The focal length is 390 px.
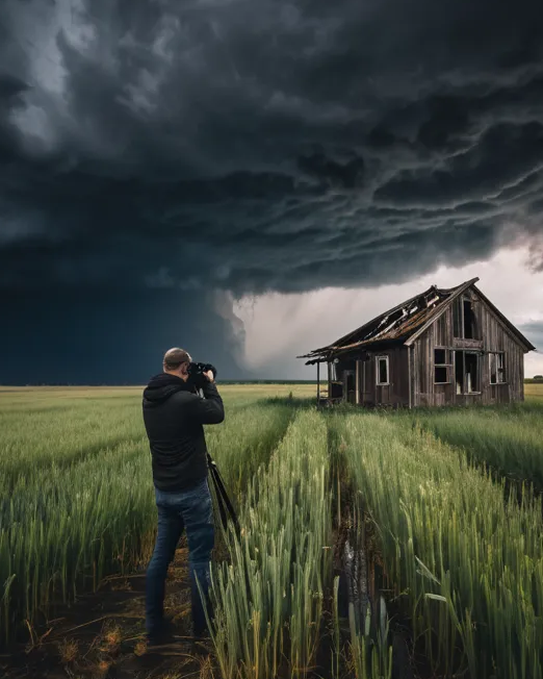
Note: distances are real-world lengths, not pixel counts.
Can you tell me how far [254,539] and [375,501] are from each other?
198cm

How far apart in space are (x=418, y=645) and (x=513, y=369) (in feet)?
78.0

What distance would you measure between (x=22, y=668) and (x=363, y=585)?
2736 mm

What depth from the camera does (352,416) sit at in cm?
1625

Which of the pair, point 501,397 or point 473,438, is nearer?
point 473,438

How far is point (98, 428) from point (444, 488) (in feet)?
41.2

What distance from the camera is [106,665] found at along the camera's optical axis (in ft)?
8.66

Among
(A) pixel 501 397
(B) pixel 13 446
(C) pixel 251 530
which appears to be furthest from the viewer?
(A) pixel 501 397

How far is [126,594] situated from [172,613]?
59 cm

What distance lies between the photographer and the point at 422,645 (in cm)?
283

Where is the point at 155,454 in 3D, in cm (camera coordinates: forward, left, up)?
(331, 97, -98)

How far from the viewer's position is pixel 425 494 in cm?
451

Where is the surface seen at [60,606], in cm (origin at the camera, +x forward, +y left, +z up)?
(341, 181, -231)

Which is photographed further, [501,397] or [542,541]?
[501,397]

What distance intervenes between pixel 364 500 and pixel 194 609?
3.56 m

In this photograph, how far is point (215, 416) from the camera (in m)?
3.26

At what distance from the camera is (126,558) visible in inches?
172

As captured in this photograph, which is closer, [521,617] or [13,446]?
[521,617]

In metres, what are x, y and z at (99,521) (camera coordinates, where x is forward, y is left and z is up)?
(4.01, 1.75, -1.86)

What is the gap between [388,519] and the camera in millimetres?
4290

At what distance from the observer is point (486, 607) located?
255 cm

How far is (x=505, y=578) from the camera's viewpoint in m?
2.53

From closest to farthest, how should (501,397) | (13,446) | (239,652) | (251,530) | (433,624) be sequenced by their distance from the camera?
(239,652), (433,624), (251,530), (13,446), (501,397)
